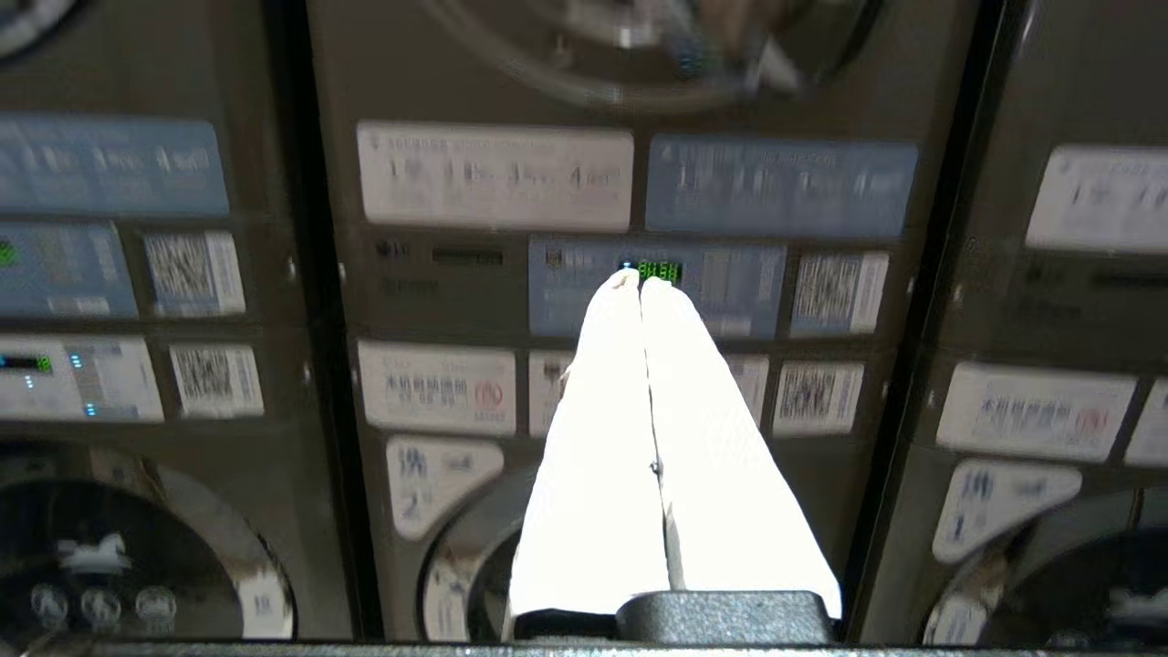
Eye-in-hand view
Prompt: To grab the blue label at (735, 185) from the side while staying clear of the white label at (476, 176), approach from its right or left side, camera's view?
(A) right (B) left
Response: (A)

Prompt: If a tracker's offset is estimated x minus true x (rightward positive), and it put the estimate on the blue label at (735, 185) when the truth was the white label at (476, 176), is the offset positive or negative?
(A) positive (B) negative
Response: (A)

